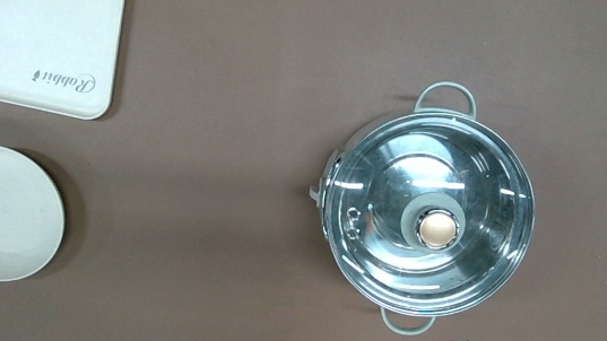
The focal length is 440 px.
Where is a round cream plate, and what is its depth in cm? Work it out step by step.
Location: (19, 212)
Endpoints: (25, 155), (25, 277)
Size in pixels = 277 - 155 = 122 px
Physical size ≈ 17.8 cm
Distance = focal length × physical size / size in pixels = 440 × 17.8 / 122 = 64.2 cm
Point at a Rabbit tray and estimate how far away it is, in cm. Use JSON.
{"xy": [48, 26], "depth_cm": 59.0}
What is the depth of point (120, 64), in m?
0.60
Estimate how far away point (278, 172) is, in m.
0.63
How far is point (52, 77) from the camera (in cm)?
60.1
